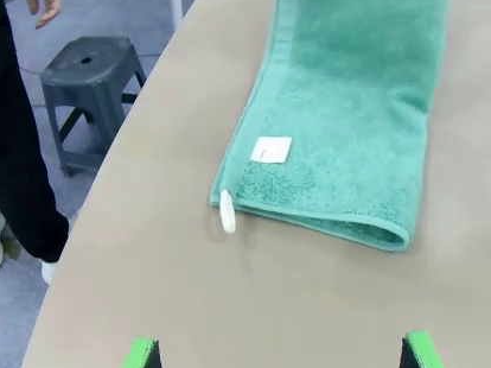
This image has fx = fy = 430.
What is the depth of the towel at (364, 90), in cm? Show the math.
Physical size ≈ 17.6 cm
Edges: (258, 74), (432, 101)
Size in the image = √((432 − 258)² + (101 − 74)²) = 176 px
Depth = focal length × physical size ÷ size in the image = 430 × 17.6 ÷ 176 = 43.0 cm
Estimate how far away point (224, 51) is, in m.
0.470
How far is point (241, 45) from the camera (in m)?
0.480
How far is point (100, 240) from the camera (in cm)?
32.6
